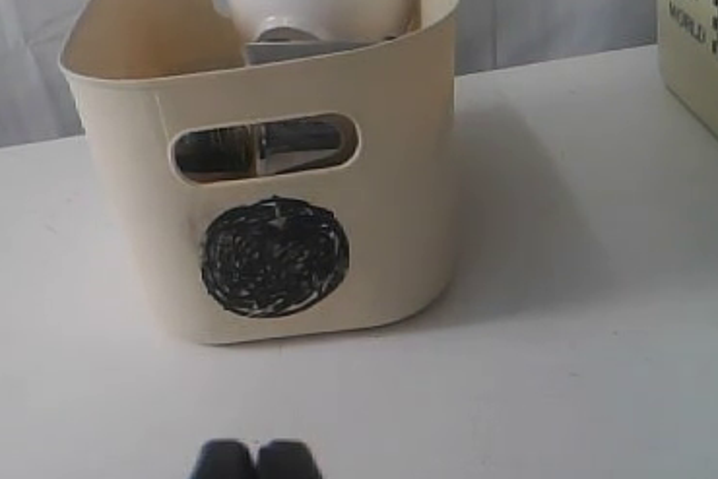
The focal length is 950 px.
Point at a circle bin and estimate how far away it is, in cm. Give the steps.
Location: (332, 249)
Edge pixels: (95, 161), (450, 106)
Size in pixels = sqrt((450 - 95)^2 + (161 - 106)^2) = 359 px
Real size ≈ 15.4 cm
Distance from the camera = focal length * real size / size in pixels = 950 * 15.4 / 359 = 40.8 cm
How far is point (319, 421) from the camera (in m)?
0.404
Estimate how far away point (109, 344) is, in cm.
48.2
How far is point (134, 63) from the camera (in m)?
0.545
